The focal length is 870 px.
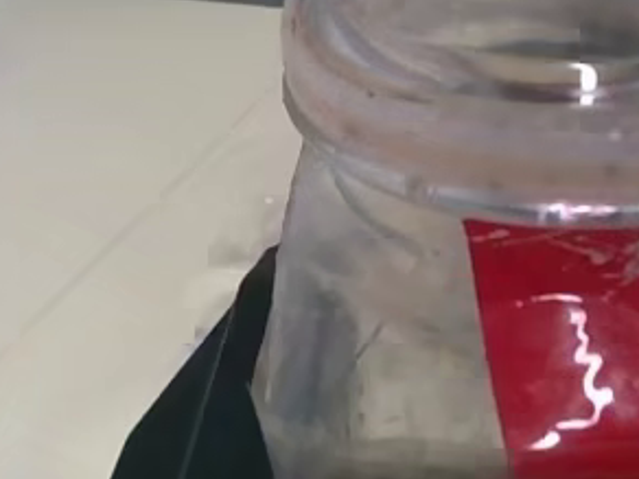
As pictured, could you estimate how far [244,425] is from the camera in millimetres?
68

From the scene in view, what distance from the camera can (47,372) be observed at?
1.174ft

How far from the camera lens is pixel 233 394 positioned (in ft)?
0.231

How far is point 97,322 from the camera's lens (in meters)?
0.381

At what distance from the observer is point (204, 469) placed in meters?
0.066

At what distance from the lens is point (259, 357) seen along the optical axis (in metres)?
0.071
